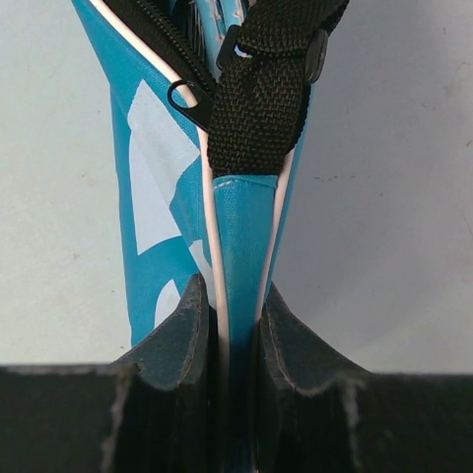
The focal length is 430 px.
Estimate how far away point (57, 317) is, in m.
0.305
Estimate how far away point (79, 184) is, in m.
0.315
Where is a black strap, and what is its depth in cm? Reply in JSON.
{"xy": [261, 102], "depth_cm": 9.7}
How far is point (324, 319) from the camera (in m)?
0.340
